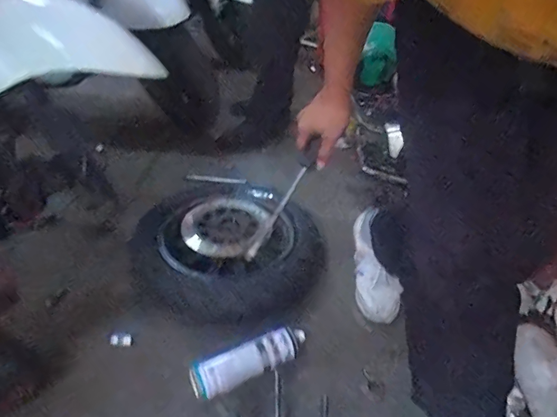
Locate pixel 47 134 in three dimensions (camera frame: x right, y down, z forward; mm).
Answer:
(-581, -186, 1010)

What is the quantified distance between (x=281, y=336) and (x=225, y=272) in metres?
0.204

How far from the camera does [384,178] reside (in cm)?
129.1

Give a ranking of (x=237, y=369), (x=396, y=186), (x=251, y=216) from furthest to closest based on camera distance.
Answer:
(x=396, y=186)
(x=251, y=216)
(x=237, y=369)

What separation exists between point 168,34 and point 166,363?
120.1cm

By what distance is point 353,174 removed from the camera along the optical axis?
50.90 inches

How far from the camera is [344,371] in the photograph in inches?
32.83

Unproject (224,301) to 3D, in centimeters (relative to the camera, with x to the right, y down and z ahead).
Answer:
(-11.8, 20.3, 87.4)

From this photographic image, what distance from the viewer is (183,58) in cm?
163.5

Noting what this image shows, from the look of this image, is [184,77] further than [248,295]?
Yes

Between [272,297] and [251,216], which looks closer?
[272,297]

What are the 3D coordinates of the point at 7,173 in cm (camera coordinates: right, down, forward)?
(-67.4, -8.6, 99.6)

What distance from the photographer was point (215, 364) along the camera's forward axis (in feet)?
2.357

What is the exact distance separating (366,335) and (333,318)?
0.259 ft

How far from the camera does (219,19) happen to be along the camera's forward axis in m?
1.883

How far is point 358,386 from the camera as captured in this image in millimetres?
815

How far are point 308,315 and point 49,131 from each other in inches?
30.86

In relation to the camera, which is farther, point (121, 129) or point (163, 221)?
point (121, 129)

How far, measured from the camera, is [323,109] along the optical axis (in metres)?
0.661

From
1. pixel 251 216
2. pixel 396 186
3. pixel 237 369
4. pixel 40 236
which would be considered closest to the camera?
pixel 237 369

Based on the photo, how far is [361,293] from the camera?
2.957 feet

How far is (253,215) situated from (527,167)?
61.8 centimetres

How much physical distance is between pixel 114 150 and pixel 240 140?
0.450 meters
